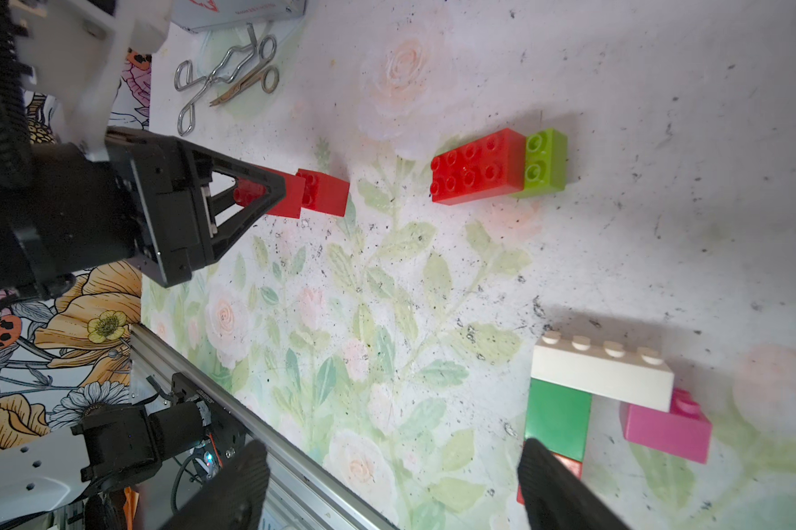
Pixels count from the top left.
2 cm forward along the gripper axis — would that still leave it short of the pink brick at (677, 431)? Yes
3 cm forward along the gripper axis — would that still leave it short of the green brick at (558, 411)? Yes
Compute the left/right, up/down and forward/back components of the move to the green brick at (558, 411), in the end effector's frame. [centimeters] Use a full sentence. In the end effector's own frame, reaching the green brick at (558, 411) takes a move of 9.5 cm right, 5.5 cm down and 6.4 cm forward.
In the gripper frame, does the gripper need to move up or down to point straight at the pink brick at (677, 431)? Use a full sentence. For pointing at the pink brick at (677, 431), the required vertical shift in the gripper's frame is down.
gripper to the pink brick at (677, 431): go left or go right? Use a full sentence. From the hand's current position, the pink brick at (677, 431) is to the right.
